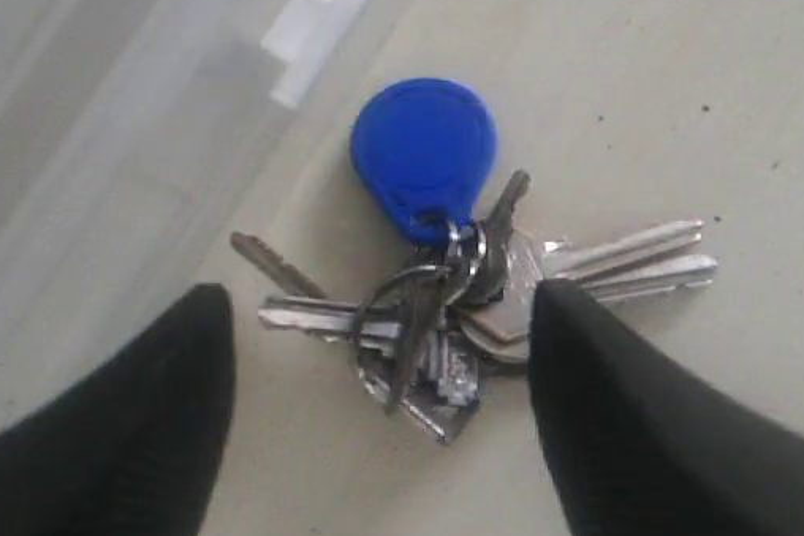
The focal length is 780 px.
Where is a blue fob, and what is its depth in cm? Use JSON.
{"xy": [424, 155], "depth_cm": 15.7}
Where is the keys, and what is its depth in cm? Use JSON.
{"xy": [470, 298], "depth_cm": 15.9}
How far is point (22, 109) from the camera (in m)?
0.19
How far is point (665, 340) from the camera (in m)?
0.16
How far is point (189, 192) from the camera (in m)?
0.18
